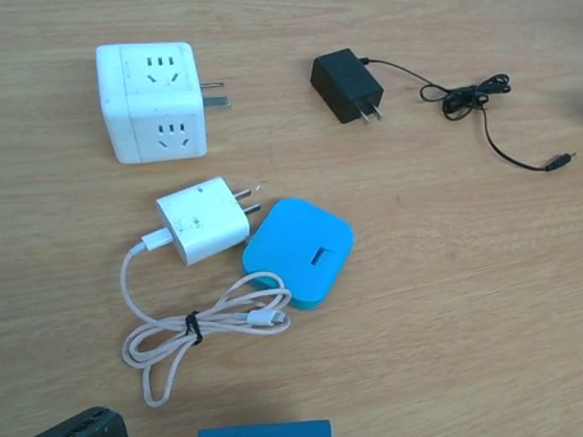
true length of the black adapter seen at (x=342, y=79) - 5.8 centimeters.
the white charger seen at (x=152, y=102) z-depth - 29.2 centimeters.
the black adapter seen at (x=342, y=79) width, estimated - 4.1 centimeters.
